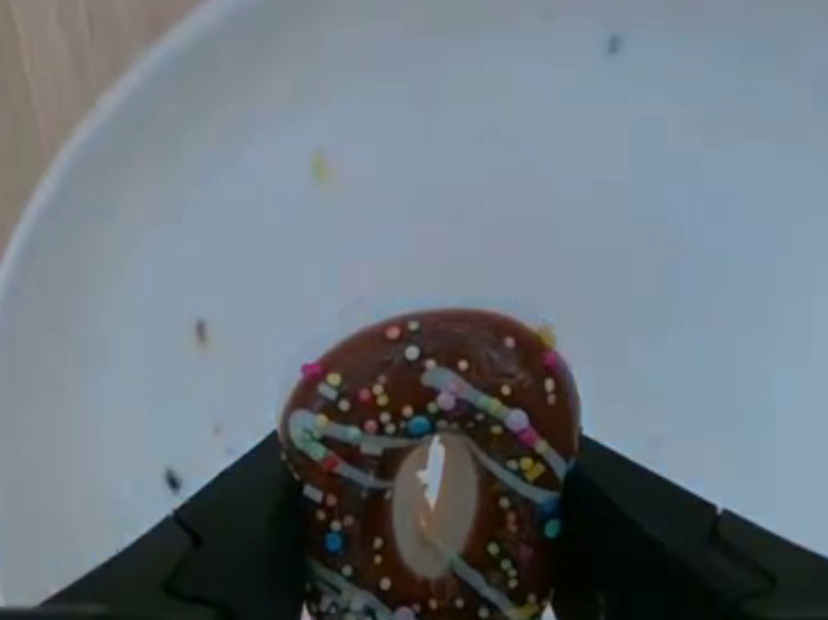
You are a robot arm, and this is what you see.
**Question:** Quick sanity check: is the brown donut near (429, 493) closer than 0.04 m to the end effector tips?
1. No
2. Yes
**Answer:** 2.

